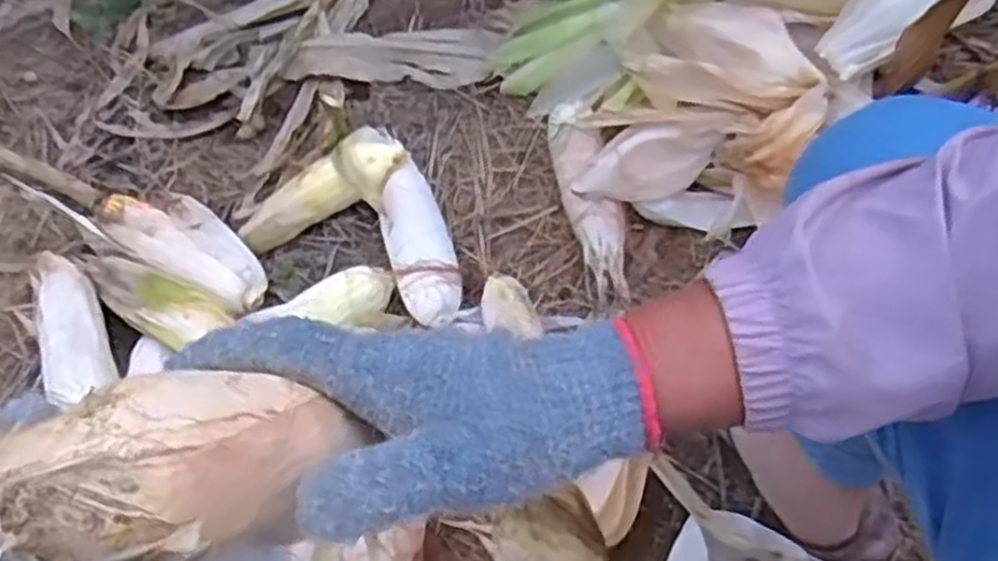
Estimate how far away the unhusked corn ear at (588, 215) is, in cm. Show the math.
Edge pixels: (561, 104), (621, 297)
Physical size ≈ 22.6 cm
Apparent size = √((621 - 561)² + (297 - 104)²) = 202 px
Focal length ≈ 850 px
Depth = focal length × physical size / apparent size = 850 × 22.6 / 202 = 95.1 cm
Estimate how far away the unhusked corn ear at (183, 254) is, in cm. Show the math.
Edge pixels: (108, 195), (268, 285)
Physical size ≈ 20.8 cm
Apparent size = √((268 - 108)² + (285 - 195)²) = 184 px
Depth = focal length × physical size / apparent size = 850 × 20.8 / 184 = 96.1 cm
